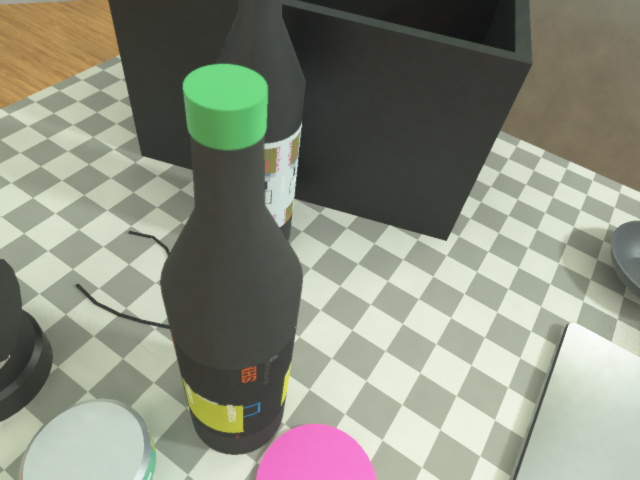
Relative to the camera, the bottle at (231, 270) sits at a depth of 21.8 centimetres.
For the spot at pixel (131, 51) versus the spot at pixel (160, 431), closer to the camera is the spot at pixel (160, 431).
From the camera's viewpoint, the closer of the spot at pixel (538, 432) and the spot at pixel (62, 450) is the spot at pixel (62, 450).
